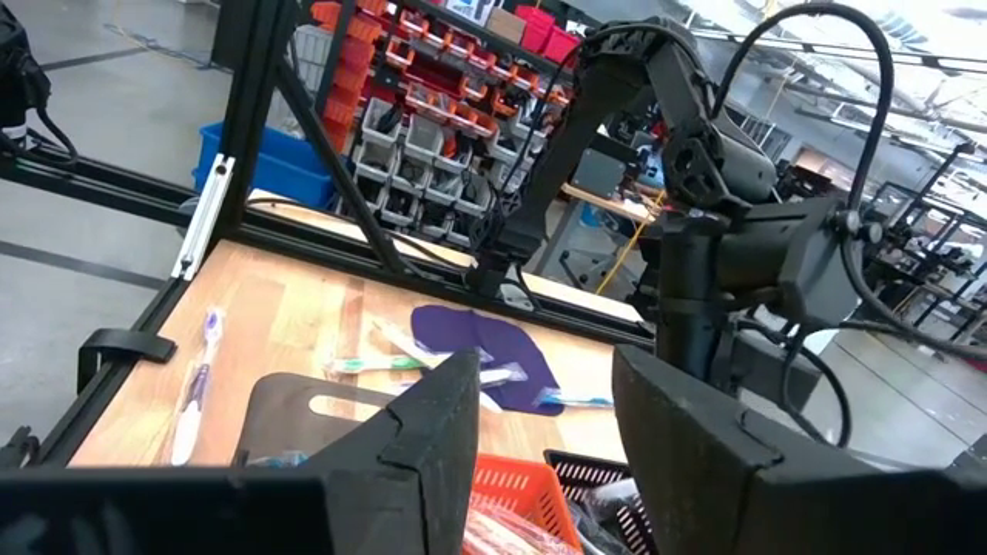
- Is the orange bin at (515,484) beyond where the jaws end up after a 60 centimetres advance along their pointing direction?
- No
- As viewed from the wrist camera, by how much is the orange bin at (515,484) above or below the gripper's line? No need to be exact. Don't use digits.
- Twenty-six centimetres down
